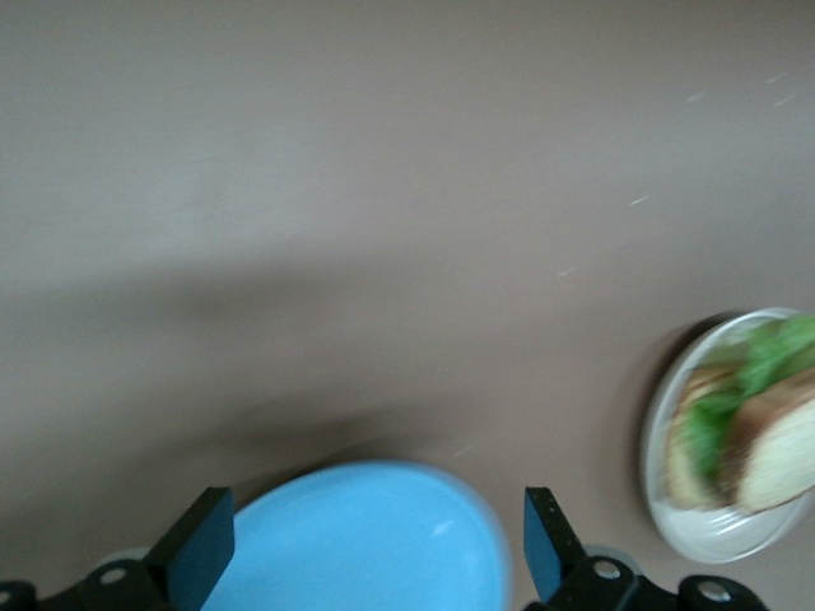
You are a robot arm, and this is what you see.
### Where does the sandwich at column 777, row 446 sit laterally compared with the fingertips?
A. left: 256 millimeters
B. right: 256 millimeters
B

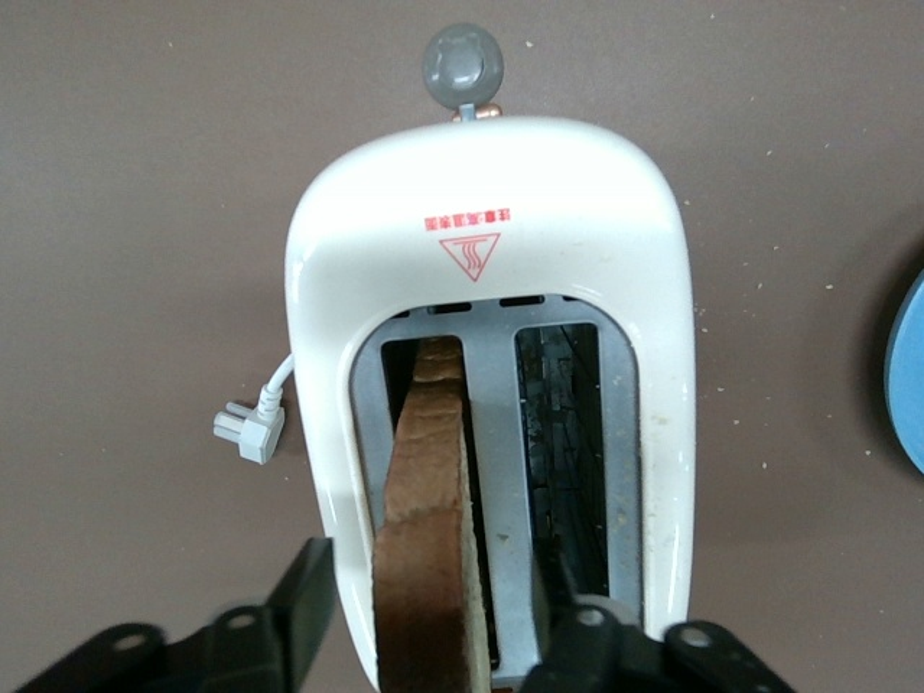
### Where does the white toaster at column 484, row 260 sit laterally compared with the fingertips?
right: 15 millimeters

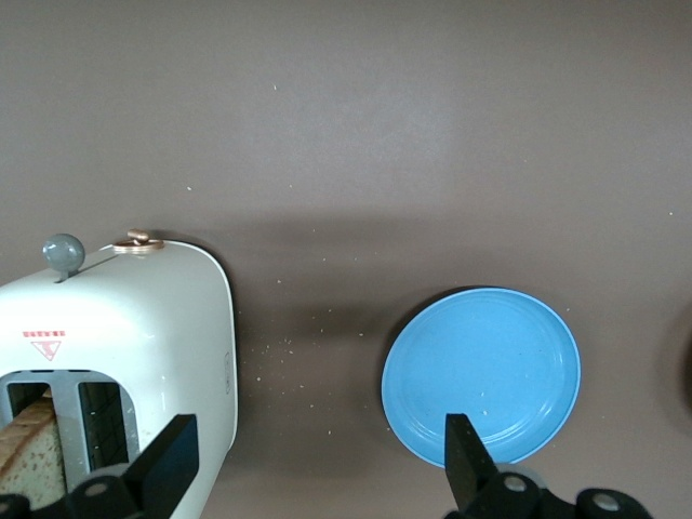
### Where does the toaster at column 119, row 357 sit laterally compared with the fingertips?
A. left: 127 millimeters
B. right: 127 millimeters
A

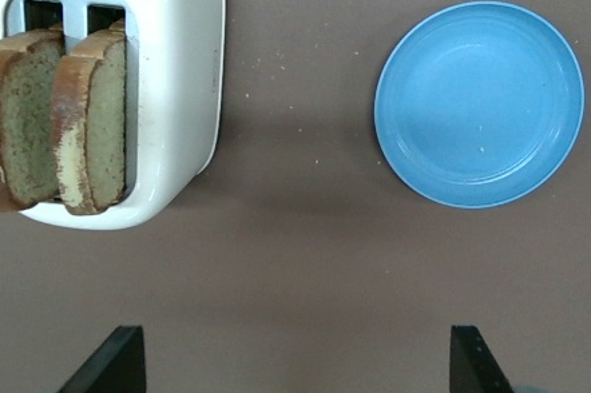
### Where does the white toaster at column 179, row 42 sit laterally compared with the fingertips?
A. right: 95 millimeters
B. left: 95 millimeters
B

